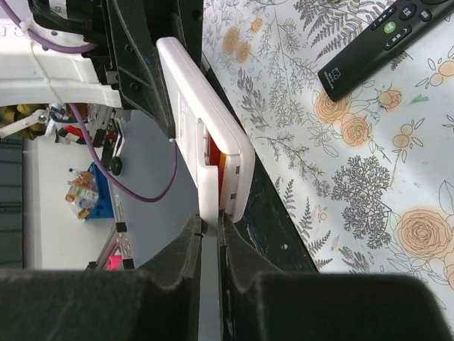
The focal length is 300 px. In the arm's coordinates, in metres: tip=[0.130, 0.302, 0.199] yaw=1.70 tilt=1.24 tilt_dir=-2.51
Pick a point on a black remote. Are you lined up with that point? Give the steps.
Black remote: at (411, 16)
Where the gripper would land if lowered vertically: (386, 215)
Error right in the image ~ 0.037 m
Error up in the image ~ 0.155 m
Image right, in the arm's axes = (cos(yaw), sin(yaw)) = (cos(1.70), sin(1.70)) = (-0.129, 0.992)
Image up, in the arm's axes = (-sin(yaw), cos(yaw)) = (-0.992, -0.129)
Move = error right * image right + error up * image up = 0.037 * (-0.129, 0.992) + 0.155 * (-0.992, -0.129) = (-0.159, 0.017) m
Target = tip + move = (0.130, 0.302) + (-0.159, 0.017) = (-0.029, 0.319) m
Length of the move = sqrt((-0.159)**2 + 0.017**2) = 0.160 m
Lined up (within 0.02 m)? 0.160 >= 0.02, so no
